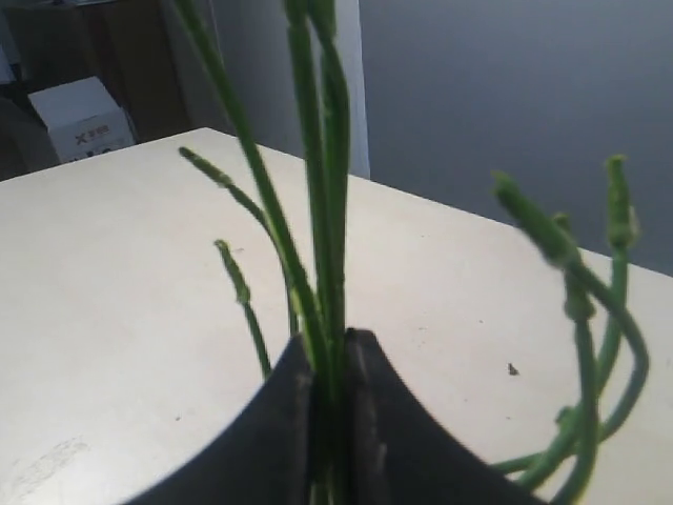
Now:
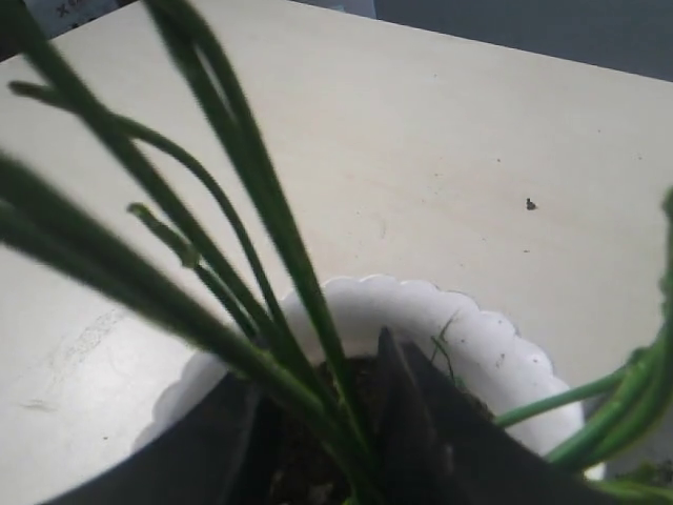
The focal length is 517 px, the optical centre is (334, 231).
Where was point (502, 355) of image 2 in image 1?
out of view
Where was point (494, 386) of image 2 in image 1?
out of view
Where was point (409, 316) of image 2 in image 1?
out of view
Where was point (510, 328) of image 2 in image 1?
out of view
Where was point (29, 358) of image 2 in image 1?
out of view
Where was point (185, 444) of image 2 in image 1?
on the gripper
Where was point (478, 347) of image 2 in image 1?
out of view
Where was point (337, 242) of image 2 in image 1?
hidden
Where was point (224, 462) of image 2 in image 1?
on the gripper
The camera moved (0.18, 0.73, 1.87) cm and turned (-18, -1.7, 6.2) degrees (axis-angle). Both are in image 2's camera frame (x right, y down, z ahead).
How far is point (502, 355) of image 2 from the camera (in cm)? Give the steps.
Same point in image 1: out of view, so can't triangulate
Depth: about 15.1 cm
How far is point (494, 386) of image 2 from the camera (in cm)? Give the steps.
Same point in image 1: out of view, so can't triangulate
Depth: about 15.1 cm
